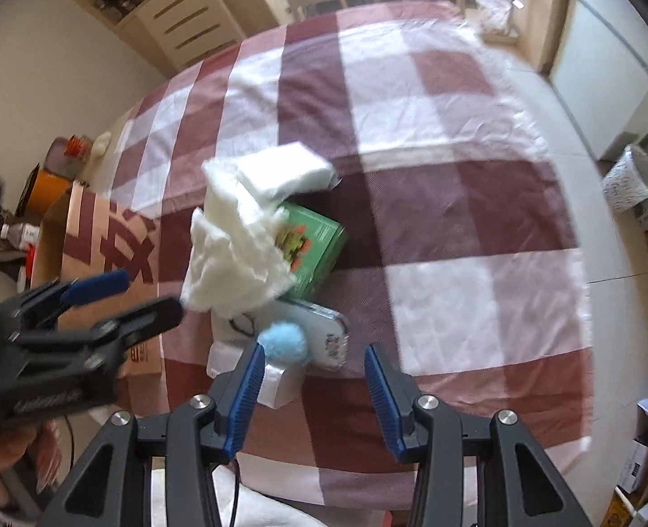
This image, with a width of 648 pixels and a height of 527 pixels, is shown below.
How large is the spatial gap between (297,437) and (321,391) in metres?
0.059

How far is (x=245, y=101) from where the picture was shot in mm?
357

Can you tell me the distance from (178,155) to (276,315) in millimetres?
327

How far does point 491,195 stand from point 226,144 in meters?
0.335

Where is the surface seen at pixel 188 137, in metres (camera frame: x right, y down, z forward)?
(-0.219, -0.209, 0.380)

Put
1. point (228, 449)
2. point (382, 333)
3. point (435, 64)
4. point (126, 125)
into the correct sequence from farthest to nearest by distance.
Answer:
point (126, 125) > point (435, 64) > point (382, 333) > point (228, 449)

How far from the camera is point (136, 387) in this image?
309 millimetres

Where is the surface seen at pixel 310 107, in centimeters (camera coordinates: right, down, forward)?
(-1.6, -19.9, 31.6)

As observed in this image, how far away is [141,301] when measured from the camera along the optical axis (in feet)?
0.974

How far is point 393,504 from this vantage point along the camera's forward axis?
0.193 metres

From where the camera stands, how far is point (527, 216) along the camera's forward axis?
0.213m

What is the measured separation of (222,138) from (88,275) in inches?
10.12

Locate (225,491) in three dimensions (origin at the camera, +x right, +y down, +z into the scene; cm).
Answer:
(-11.8, 27.4, 23.4)

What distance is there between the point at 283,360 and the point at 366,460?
133mm

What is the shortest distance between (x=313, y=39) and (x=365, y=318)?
1.446ft

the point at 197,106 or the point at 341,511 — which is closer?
the point at 341,511

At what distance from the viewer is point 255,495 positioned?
231 mm

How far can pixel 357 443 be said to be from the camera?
8.70 inches

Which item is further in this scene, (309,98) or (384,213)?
(309,98)

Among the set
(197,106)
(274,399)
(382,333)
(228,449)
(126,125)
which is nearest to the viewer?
(228,449)

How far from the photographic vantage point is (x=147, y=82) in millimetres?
865

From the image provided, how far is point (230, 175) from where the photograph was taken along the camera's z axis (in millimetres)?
230

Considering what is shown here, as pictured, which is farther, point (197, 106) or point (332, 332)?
point (197, 106)
